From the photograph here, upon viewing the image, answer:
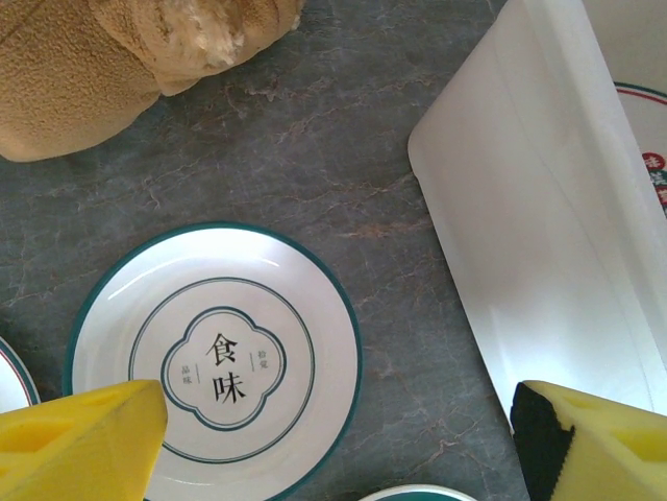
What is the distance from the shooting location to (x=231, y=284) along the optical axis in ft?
0.89

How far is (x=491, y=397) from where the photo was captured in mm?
306

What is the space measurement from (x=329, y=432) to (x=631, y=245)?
0.20 m

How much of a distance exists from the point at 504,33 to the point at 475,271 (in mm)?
146

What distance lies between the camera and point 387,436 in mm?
287

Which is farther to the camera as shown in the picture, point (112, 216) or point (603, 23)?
point (603, 23)

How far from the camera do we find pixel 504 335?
10.24 inches

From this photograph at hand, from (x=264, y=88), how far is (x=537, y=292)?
22.7 centimetres

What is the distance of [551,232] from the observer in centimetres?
19.6

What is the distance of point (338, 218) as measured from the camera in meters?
0.30

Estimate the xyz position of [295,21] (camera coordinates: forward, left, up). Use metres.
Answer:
(0.280, 0.023, 0.158)

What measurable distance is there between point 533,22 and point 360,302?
0.648ft

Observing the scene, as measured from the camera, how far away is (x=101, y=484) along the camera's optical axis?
0.07 meters

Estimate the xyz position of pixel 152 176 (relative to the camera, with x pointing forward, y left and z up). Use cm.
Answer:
(27.6, 11.9, 5.0)

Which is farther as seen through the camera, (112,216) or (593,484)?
(112,216)

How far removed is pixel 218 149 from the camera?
0.29m

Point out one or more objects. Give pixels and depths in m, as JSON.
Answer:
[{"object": "green-rimmed plate", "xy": [214, 355], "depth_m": 0.265}, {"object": "countertop", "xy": [344, 135], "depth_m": 0.307}]

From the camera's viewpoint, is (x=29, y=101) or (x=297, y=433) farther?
(x=297, y=433)
